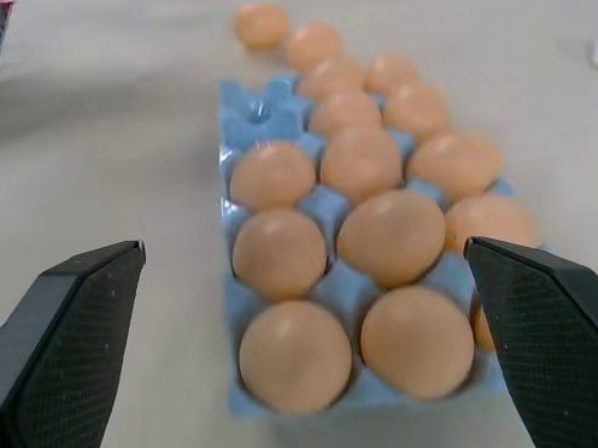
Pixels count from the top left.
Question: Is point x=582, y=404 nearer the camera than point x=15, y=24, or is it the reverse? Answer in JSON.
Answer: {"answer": "point x=582, y=404"}

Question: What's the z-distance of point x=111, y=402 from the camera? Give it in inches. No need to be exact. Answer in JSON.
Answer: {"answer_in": 3}

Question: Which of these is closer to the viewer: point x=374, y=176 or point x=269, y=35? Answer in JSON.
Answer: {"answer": "point x=374, y=176"}

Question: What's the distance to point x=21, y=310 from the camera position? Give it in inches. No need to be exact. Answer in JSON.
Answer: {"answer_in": 3}

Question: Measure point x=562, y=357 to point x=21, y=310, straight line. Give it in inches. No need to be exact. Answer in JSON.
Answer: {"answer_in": 3}

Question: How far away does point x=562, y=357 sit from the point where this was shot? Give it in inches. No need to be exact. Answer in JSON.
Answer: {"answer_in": 3}

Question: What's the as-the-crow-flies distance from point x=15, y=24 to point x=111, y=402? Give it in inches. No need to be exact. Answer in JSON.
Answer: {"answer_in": 20}

